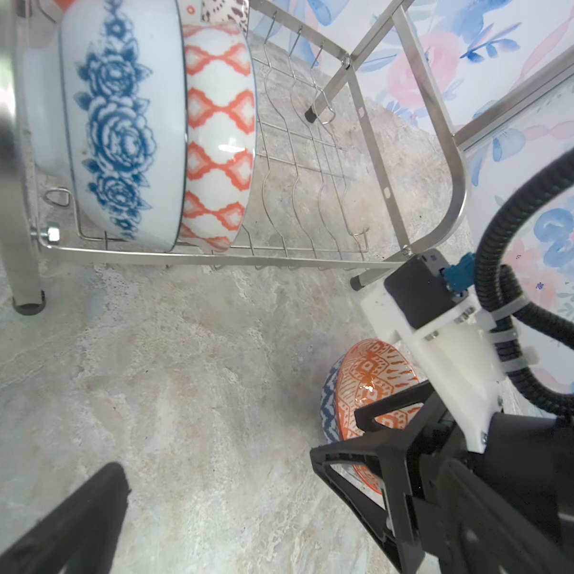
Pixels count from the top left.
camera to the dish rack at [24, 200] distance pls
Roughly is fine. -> approximately 116 mm
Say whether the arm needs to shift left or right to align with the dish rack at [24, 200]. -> left
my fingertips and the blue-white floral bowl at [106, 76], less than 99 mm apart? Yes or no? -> no
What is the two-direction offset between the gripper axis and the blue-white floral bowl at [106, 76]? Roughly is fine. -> left 63 mm / up 101 mm
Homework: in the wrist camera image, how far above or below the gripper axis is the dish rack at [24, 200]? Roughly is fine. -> up 64 mm
